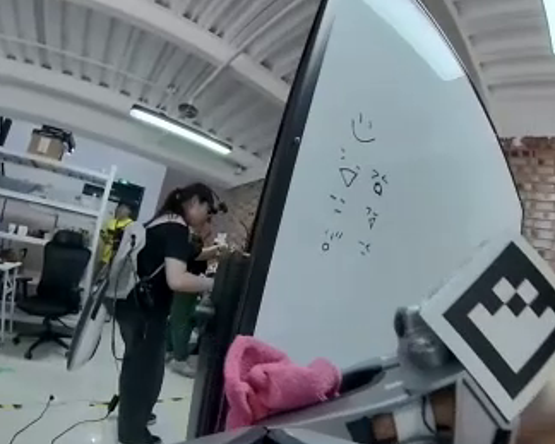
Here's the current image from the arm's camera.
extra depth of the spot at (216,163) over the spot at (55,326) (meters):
1.90
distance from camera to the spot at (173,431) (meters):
1.20
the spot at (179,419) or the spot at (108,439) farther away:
spot at (179,419)
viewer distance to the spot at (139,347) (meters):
1.04
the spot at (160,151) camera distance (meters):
3.30
